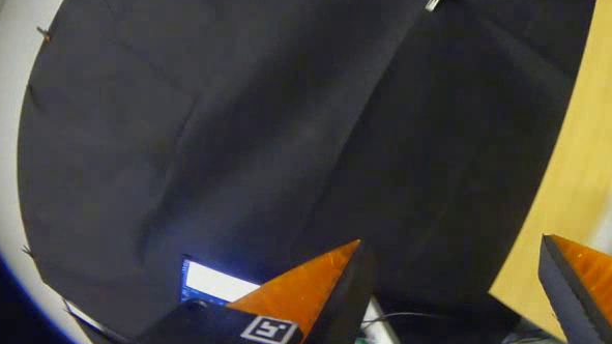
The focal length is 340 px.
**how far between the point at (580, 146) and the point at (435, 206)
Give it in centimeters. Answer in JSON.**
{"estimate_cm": 51.1}

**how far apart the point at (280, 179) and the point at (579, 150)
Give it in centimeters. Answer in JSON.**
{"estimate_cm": 68.2}

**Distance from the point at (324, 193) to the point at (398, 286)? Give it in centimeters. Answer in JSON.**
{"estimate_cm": 37.7}

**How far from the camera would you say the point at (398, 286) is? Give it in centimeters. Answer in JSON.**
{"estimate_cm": 92.4}

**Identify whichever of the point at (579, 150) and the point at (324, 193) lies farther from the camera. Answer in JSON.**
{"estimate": "point at (324, 193)"}

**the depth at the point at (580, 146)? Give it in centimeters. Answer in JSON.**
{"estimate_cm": 40.0}

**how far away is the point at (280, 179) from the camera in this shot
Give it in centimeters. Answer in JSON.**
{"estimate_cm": 88.1}

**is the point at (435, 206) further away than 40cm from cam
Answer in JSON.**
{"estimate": true}

